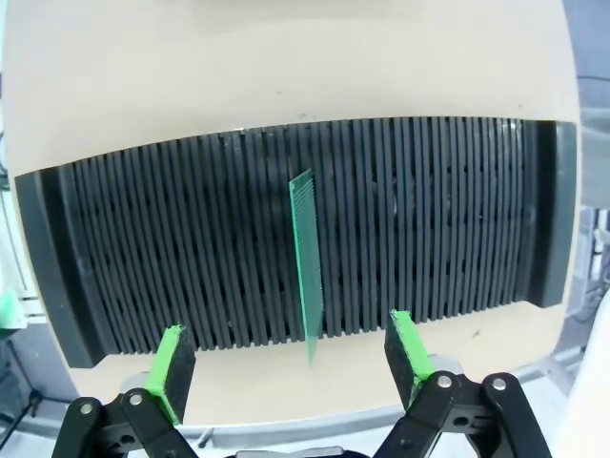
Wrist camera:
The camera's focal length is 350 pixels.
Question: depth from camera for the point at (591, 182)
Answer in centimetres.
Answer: 129.2

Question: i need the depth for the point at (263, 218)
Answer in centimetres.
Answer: 26.1

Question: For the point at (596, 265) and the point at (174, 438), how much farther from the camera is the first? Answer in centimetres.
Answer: 129.2

